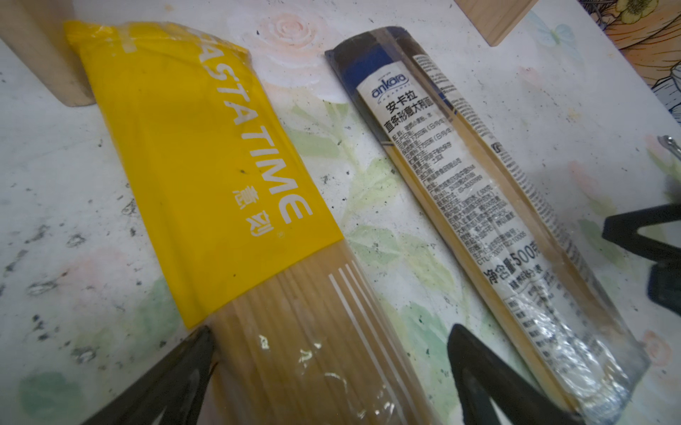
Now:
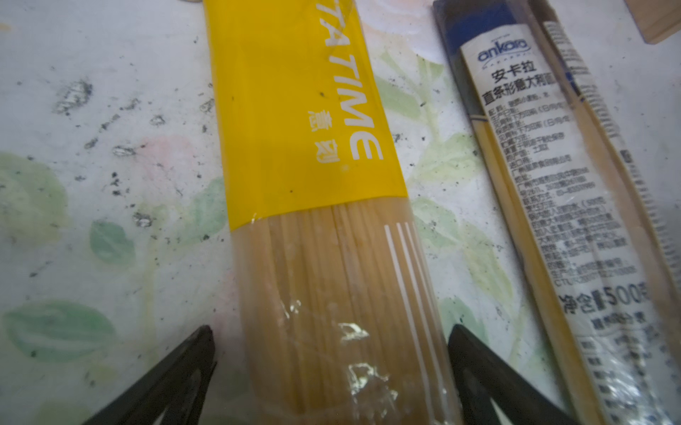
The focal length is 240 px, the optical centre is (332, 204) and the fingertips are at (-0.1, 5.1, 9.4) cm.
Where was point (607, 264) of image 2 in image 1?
[506, 236]
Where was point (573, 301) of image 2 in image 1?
[494, 273]
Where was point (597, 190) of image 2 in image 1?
[484, 180]
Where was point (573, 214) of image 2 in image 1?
[474, 204]
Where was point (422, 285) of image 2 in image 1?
[376, 313]
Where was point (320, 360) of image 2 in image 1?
out of view
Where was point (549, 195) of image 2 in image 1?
[454, 194]
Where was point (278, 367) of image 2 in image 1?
out of view
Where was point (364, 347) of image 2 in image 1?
[337, 397]
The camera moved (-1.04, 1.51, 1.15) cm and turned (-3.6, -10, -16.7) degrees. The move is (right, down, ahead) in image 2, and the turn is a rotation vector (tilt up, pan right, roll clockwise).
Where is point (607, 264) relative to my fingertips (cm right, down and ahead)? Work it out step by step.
Match in image 1: (506, 236)
Lens distortion: small
Without the rotation = (506, 236) rotated by (3.6, 10, 16.7) degrees = (558, 287)
Shift in x = 558 - 607 = -49 px
Pixels from centre = 558 - 332 = 226 px
Depth = (focal length × move right - pixels from centre × move ahead) / shift = (240 × (-1.04) - 226 × 1.15) / (-49) = (-249.6 - 259.9) / (-49) = -509.5 / (-49) = 10.4 cm
Right of the camera ≈ 12.0 cm
Down from the camera ≈ 2.4 cm
From the fingertips = (right, down, depth) - fingertips = (12.0, 2.4, 10.4) - (-0.1, 5.1, 9.4) = (12.1, -2.7, 1.0) cm
Between the fingers? no
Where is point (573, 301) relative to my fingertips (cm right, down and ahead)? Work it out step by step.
Match in image 1: (494, 273)
Lens distortion: small
Without the rotation = (494, 273) rotated by (3.6, 10, 16.7) degrees = (529, 320)
Shift in x = 529 - 573 = -44 px
Pixels from centre = 529 - 332 = 197 px
Depth = (focal length × move right - pixels from centre × move ahead) / shift = (240 × (-1.04) - 197 × 1.15) / (-44) = (-249.6 - 226.55) / (-44) = -476.15 / (-44) = 10.8 cm
Right of the camera ≈ 10.9 cm
Down from the camera ≈ 4.1 cm
From the fingertips = (right, down, depth) - fingertips = (10.9, 4.1, 10.8) - (-0.1, 5.1, 9.4) = (11.0, -1.0, 1.4) cm
Between the fingers? no
